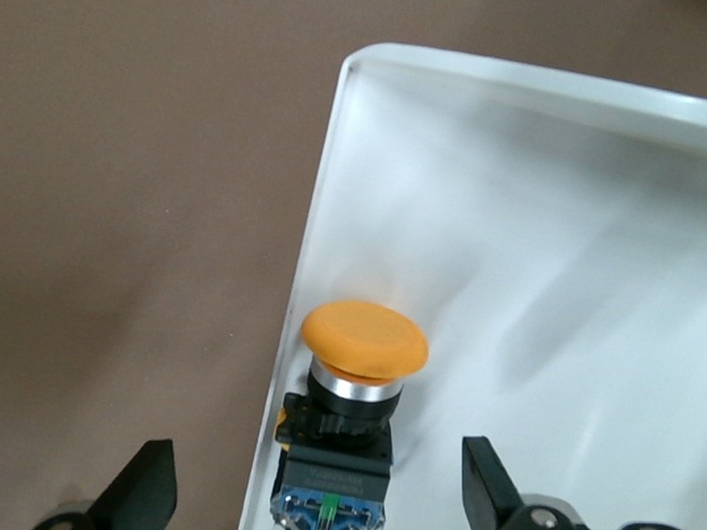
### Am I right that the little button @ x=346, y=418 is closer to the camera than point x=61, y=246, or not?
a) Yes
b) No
a)

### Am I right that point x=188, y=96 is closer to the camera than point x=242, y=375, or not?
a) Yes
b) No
a)

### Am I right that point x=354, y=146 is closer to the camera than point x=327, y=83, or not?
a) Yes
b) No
a)

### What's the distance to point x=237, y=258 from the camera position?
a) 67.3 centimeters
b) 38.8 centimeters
b)

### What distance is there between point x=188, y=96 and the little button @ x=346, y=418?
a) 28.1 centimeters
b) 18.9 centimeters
a)

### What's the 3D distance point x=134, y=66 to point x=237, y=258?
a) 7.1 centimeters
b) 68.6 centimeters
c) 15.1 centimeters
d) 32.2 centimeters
c)

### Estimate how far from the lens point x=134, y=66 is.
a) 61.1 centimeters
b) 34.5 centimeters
b)

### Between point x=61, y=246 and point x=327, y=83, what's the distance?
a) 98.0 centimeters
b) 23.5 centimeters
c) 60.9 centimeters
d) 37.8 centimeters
b)

